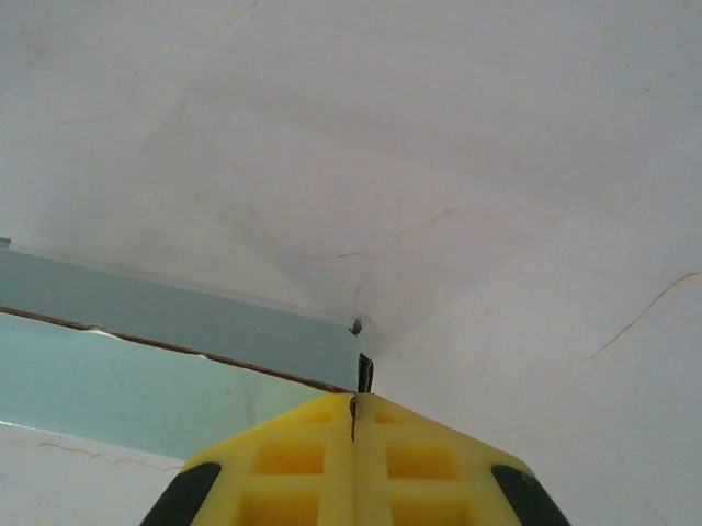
(1) 10 cm — is the spot at (299, 101) closer than that to the camera?
A: No B: Yes
Solution: A
(2) How far does the spot at (525, 367) lie from the point of view of this shot?
A: 10.0 cm B: 47.5 cm C: 103.4 cm D: 21.8 cm
Solution: D
(3) is the spot at (100, 212) more distant from the lens than the spot at (659, 231)
A: Yes B: No
Solution: A
